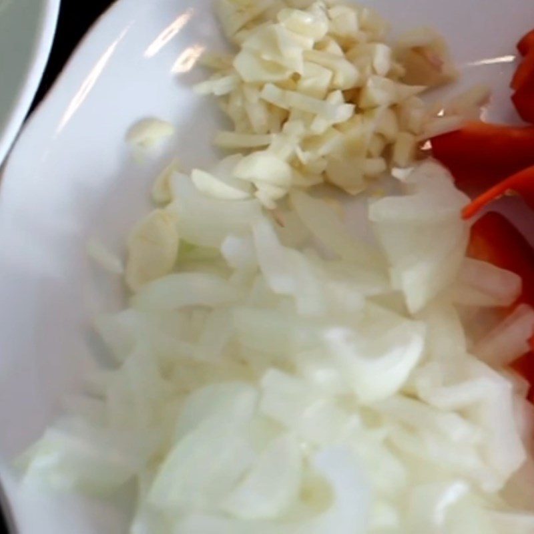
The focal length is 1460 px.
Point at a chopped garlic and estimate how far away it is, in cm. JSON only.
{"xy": [149, 133], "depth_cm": 35.8}
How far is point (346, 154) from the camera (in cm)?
35.9
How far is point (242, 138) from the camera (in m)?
0.360
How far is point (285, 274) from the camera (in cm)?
32.6
